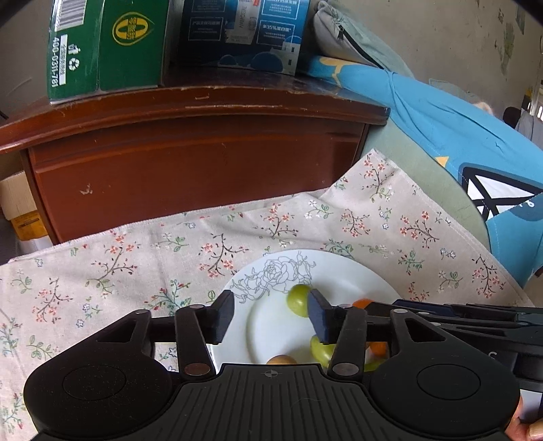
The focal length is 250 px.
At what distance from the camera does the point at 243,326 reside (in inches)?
8.33

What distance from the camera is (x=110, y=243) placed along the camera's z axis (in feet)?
0.82

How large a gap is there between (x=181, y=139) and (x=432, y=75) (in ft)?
3.66

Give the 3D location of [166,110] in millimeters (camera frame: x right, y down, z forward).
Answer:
(-96, -112, 197)

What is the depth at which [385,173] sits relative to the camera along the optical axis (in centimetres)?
32.6

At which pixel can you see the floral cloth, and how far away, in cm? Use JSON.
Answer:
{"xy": [101, 271], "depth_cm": 22.8}

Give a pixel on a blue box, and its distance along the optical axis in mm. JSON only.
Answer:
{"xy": [244, 30], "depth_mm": 355}

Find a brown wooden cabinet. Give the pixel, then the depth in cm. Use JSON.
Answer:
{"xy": [190, 152], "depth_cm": 25.3}

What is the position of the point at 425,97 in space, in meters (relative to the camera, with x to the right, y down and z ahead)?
(0.208, -0.186, 0.261)

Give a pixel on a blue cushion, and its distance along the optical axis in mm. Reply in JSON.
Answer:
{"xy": [441, 132], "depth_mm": 255}

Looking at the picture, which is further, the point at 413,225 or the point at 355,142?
the point at 355,142

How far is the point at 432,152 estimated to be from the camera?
274mm

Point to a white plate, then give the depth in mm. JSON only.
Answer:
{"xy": [345, 271], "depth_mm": 280}

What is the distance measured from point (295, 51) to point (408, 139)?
0.27 m

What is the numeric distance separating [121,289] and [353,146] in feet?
1.19

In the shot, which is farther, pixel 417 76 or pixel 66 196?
pixel 417 76

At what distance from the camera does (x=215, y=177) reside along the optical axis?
292 mm

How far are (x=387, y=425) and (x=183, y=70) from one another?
1.439 feet

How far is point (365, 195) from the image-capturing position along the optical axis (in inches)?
14.39

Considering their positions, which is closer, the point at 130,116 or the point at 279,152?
the point at 130,116

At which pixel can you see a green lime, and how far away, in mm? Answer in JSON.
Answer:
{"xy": [299, 300], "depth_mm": 221}

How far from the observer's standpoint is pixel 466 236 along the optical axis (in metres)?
0.24

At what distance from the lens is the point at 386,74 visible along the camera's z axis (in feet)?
1.04
